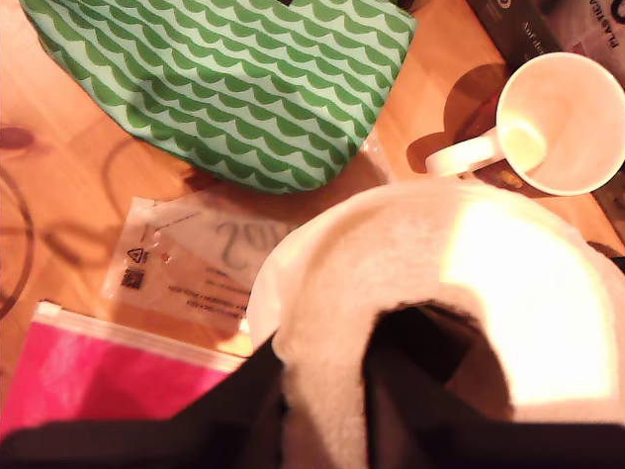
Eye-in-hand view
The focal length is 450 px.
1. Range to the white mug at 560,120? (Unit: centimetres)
29 cm
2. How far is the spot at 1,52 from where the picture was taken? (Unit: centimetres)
30 cm
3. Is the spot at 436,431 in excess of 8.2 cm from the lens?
no
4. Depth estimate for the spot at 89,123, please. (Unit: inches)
12 in
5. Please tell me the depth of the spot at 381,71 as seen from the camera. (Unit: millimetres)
291 mm
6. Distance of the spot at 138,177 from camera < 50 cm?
yes
